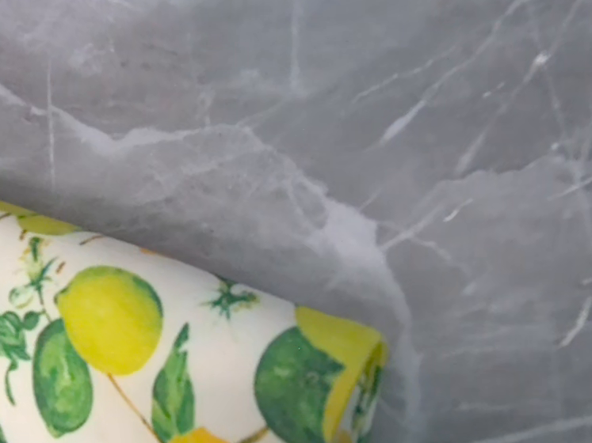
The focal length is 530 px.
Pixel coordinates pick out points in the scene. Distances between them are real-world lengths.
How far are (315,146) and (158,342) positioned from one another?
53mm

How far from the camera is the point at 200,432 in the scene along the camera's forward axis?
0.096m

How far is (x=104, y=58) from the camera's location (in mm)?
146

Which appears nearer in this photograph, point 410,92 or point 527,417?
point 527,417

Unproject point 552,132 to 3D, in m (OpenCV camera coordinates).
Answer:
(0.049, -0.015, 0.112)

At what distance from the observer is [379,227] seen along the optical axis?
4.49 inches

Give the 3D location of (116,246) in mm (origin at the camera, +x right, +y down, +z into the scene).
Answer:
(-41, 6, 118)

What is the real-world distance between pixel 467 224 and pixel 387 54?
4.1 centimetres

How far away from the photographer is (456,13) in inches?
4.93

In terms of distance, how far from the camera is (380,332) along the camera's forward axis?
10.7 centimetres

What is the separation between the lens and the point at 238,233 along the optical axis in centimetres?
12.1

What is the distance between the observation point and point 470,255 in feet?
0.355

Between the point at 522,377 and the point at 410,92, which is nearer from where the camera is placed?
the point at 522,377

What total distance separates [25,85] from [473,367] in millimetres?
136

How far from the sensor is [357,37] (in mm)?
129

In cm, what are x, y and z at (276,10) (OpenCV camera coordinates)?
(-0.6, -4.7, 13.7)

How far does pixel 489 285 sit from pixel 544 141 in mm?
29

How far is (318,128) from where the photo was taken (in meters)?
0.125

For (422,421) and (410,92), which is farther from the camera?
(410,92)

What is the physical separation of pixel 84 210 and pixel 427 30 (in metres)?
0.089
